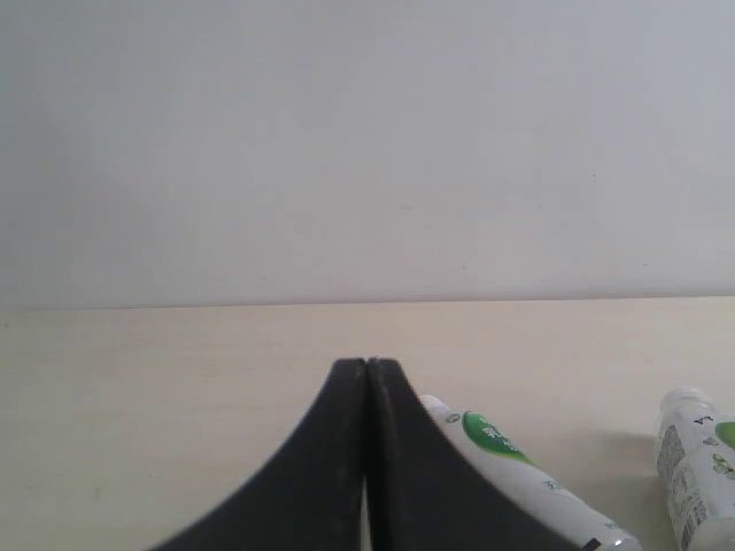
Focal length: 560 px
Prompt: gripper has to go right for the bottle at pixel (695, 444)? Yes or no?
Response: yes

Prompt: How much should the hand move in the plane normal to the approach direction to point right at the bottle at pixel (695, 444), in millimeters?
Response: right 217 mm and down 182 mm

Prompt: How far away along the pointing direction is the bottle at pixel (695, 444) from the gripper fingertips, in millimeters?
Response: 209 mm

